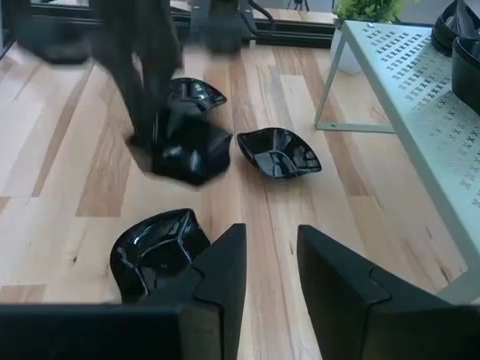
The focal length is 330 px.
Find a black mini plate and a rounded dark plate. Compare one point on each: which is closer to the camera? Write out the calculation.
Black mini plate: at (275, 150), depth ≈ 41.2 cm
Rounded dark plate: at (162, 244), depth ≈ 30.8 cm
Depths: 30.8 < 41.2
Closer to the camera: rounded dark plate
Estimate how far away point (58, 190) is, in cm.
36.0
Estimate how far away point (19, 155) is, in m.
0.389
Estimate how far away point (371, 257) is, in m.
0.346
